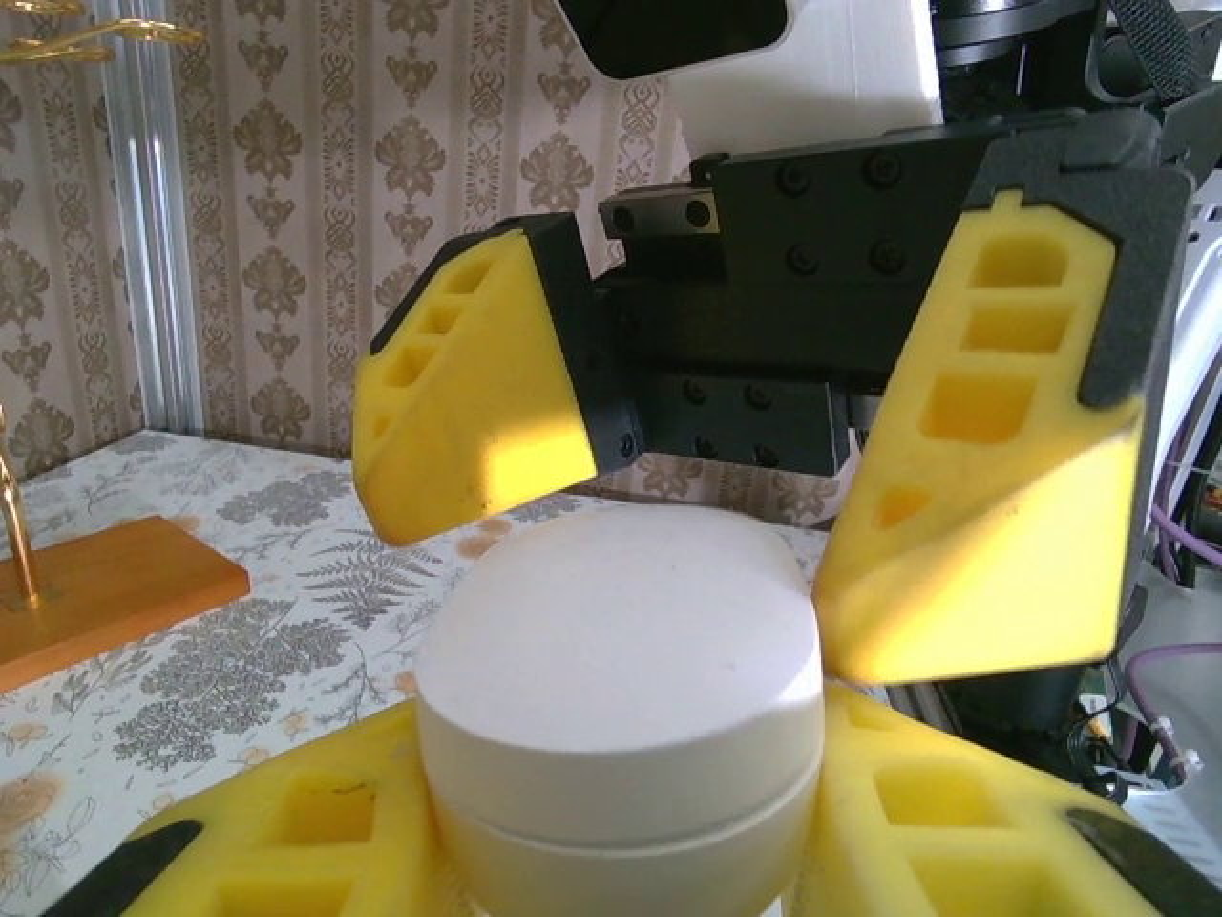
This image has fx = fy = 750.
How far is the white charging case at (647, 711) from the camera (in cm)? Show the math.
Actual size ≈ 3.9 cm
Edge pixels: (419, 711), (821, 711)
Apparent size = 821 − 419 = 402 px
Depth = focal length × actual size ÷ apparent size = 750 × 3.9 ÷ 402 = 7.3 cm
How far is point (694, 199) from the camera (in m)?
0.155
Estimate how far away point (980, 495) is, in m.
0.075
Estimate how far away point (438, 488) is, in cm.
13.6
